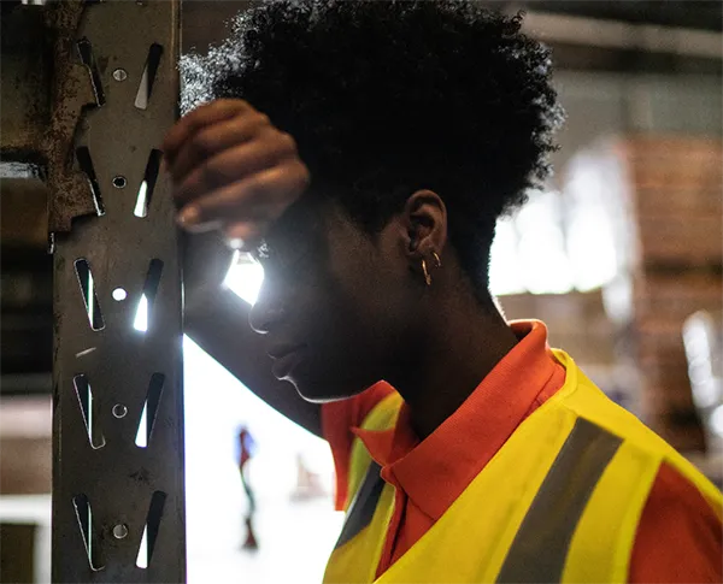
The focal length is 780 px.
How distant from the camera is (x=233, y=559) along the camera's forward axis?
15.7 feet

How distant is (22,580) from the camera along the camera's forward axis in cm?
79

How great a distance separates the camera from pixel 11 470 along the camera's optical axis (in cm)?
396

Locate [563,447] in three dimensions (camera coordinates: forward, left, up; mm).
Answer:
(887, -229, -176)

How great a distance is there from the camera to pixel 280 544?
4.78 meters

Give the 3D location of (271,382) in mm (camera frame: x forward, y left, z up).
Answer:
(1372, 157, -158)

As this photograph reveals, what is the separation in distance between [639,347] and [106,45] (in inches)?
148

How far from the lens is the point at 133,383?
0.71m

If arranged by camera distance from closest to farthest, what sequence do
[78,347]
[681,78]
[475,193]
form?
[78,347], [475,193], [681,78]

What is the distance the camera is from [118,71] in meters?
0.74

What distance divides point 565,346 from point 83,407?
4.60m

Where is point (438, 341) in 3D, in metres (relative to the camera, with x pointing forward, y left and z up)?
(1.04, -0.10, -0.07)

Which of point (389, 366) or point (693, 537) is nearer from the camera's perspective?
point (693, 537)

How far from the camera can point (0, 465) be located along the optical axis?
12.9 ft

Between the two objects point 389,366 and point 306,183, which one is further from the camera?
point 389,366

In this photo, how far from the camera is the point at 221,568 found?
4.36m

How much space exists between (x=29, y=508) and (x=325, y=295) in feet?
7.52

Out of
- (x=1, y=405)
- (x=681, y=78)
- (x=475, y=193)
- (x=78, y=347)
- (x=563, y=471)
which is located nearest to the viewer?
(x=78, y=347)

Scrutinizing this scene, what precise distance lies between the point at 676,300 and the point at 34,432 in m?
3.37

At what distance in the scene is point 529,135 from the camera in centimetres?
114

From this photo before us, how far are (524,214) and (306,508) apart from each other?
2895 millimetres

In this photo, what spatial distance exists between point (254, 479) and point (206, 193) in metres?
5.56

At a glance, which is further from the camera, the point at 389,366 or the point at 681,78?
the point at 681,78
